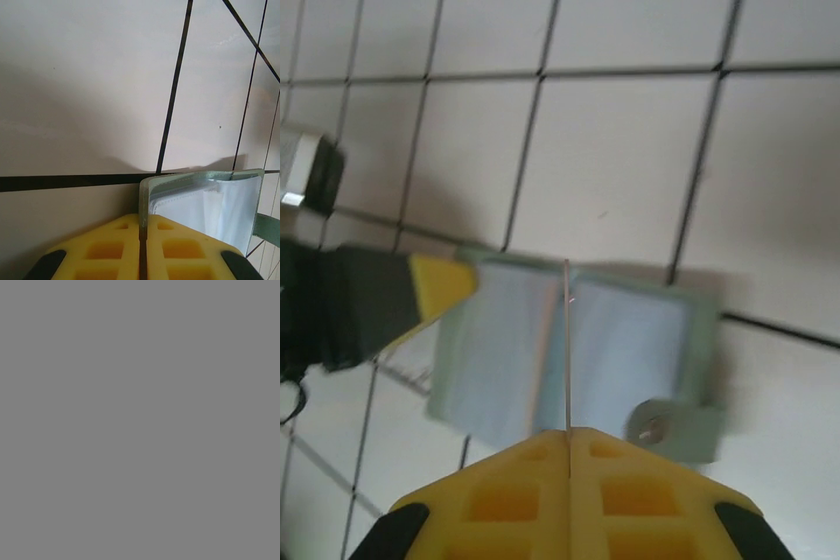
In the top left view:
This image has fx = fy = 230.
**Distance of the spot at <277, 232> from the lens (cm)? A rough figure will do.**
roughly 18 cm

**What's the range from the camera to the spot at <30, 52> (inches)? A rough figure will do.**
roughly 2 in

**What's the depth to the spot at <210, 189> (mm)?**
roughly 140 mm

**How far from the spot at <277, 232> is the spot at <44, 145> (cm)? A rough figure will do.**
roughly 19 cm

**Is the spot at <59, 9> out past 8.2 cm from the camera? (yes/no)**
no

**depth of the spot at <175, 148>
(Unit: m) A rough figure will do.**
roughly 0.11 m

